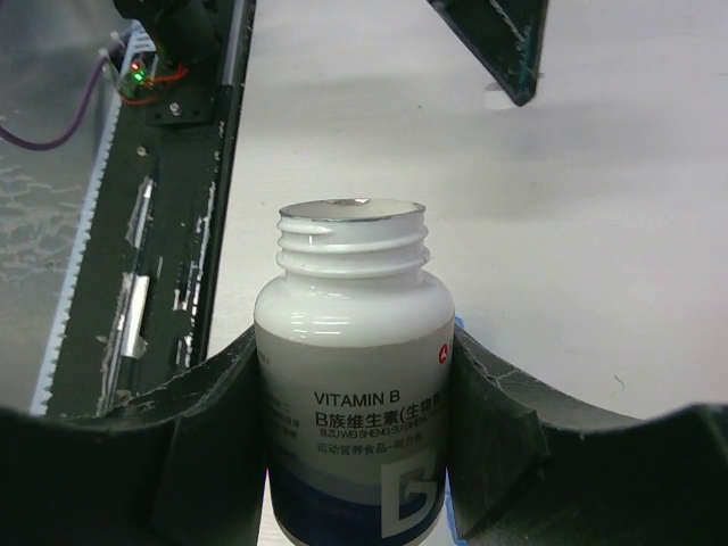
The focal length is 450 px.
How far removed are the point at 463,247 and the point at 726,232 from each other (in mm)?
198

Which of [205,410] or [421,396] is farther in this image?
[421,396]

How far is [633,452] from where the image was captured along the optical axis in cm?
4.5

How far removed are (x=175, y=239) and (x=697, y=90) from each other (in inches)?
18.63

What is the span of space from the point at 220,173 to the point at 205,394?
362mm

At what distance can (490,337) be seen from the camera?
32.8 centimetres

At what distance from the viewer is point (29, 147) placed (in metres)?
0.447

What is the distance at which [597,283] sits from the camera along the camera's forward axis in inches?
13.09

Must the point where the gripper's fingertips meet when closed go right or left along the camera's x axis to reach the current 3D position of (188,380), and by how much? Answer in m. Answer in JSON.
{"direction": "left", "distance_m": 0.035}

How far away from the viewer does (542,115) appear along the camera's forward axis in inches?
15.41

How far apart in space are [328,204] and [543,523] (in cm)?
7.7

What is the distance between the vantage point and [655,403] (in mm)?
299

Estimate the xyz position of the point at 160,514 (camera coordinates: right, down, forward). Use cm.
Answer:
(-3.0, 3.5, 6.5)

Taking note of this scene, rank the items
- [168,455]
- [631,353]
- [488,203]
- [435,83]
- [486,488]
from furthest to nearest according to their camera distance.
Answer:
[435,83]
[488,203]
[631,353]
[486,488]
[168,455]

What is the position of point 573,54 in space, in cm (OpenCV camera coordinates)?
(19.6, -20.6, 41.1)

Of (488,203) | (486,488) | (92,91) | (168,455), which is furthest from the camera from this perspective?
(92,91)

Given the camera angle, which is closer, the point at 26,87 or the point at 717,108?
the point at 717,108

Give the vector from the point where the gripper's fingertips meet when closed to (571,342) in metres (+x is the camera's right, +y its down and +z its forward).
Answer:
(0.152, 0.033, 0.170)

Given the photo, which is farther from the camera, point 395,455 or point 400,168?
point 400,168

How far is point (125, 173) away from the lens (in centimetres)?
41.8

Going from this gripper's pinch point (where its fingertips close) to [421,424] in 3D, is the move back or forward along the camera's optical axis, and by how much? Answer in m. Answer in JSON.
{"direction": "back", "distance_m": 0.048}

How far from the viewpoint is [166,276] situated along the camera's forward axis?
37.6 centimetres

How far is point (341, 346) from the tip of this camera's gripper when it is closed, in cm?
5.9

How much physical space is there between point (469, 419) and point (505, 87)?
221 millimetres

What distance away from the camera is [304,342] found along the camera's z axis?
0.303 ft

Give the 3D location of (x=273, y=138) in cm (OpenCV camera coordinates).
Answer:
(-8.5, -12.9, 41.9)

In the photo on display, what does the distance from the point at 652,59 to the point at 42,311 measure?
1.916ft
